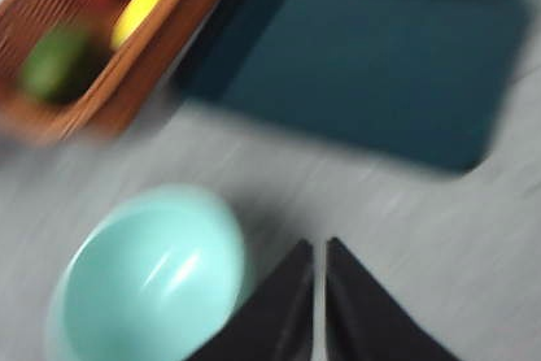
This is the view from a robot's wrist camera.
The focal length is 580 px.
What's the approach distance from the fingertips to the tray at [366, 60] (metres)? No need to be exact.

The tray at [366, 60]: 0.31m.

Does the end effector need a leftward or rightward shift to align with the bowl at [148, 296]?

Left, as far as I can tell.

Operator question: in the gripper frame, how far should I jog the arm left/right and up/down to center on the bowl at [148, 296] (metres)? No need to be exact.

Move 0.11m to the left and 0.18m down.

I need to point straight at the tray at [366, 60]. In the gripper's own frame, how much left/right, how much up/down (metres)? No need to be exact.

Move the gripper 0.04m to the right and 0.04m down.

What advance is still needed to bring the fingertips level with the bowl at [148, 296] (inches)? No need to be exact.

The bowl at [148, 296]: 8in.

